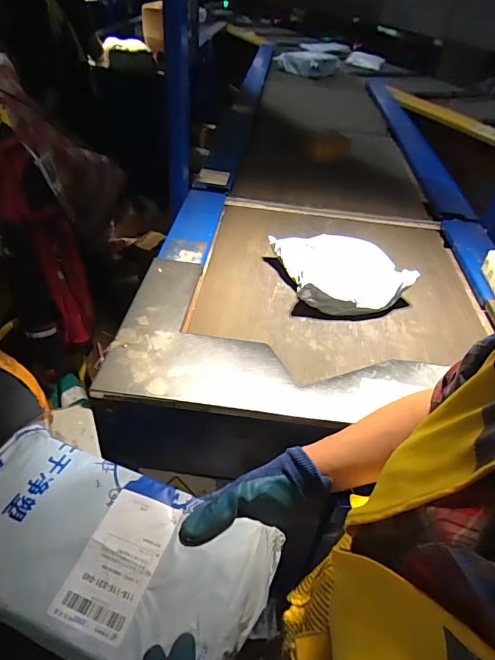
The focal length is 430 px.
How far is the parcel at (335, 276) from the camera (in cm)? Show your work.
Edge pixels: (281, 264), (420, 274)
Physical size ≈ 31.1 cm
Size in pixels = √((420 - 281)² + (274 - 264)²) = 139 px
Distance from the camera = focal length × physical size / size in pixels = 430 × 31.1 / 139 = 96.2 cm
